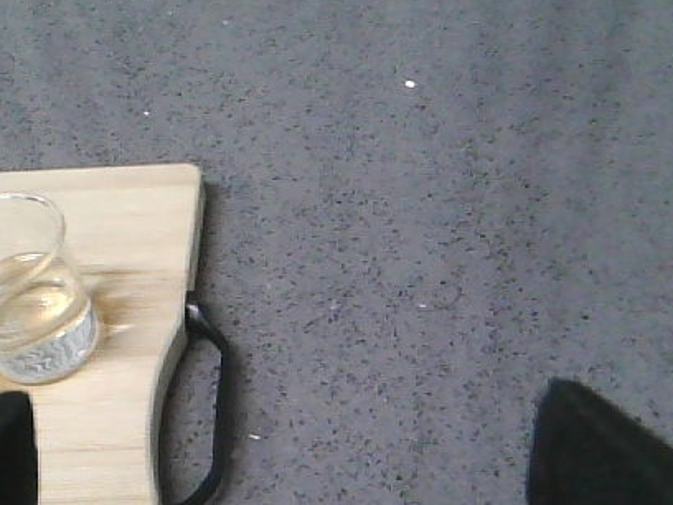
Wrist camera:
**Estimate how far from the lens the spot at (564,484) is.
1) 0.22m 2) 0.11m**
2

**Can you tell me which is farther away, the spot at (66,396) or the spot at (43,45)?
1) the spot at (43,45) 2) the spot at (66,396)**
1

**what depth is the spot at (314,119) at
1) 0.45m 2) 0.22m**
1

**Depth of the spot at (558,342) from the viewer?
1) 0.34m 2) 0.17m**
1

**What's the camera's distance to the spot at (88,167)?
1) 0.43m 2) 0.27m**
1

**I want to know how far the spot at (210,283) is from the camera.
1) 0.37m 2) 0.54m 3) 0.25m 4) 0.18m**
1

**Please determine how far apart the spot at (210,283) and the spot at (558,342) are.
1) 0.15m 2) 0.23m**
1

